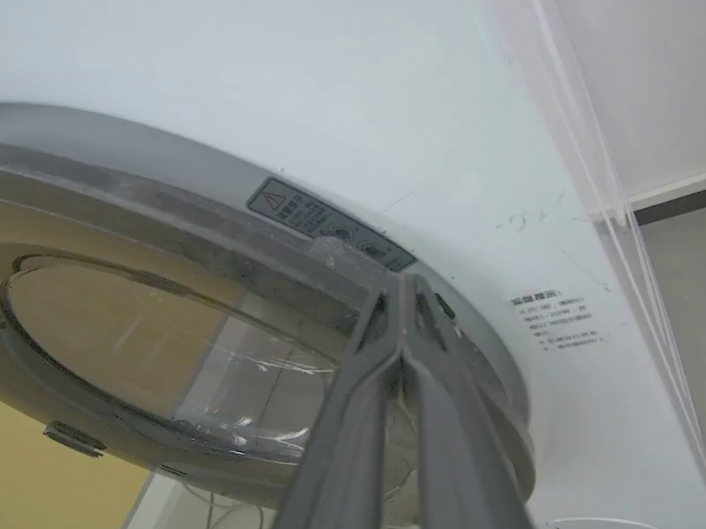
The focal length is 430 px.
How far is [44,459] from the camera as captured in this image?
976 millimetres

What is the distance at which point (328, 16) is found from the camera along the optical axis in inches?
4.51

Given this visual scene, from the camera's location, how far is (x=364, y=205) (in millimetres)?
163

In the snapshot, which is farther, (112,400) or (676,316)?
(676,316)

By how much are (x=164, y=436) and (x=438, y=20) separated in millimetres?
487

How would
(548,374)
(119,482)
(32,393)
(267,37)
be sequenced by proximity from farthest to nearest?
(119,482)
(32,393)
(548,374)
(267,37)

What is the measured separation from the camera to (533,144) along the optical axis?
0.127m

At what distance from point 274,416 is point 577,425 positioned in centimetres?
30.1

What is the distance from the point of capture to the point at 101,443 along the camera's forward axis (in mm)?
477

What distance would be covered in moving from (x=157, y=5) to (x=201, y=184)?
5.4 centimetres

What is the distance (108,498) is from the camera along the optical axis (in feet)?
3.434

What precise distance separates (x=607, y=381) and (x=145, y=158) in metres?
0.238

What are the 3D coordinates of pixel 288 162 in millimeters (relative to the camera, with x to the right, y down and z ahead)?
(-23, -37, 155)

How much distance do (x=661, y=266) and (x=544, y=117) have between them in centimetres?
68.5

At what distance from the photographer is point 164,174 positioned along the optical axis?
0.497 feet

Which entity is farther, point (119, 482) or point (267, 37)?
point (119, 482)

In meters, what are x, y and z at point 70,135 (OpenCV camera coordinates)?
(-0.097, -0.045, 0.155)

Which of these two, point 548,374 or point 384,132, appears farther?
point 548,374

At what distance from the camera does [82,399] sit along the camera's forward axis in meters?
0.433

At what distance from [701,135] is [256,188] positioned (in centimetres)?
71.0

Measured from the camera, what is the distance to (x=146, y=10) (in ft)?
0.416

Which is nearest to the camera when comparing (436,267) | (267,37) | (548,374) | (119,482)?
(267,37)

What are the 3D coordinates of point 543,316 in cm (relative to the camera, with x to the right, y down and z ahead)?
(8.6, 2.3, 18.7)
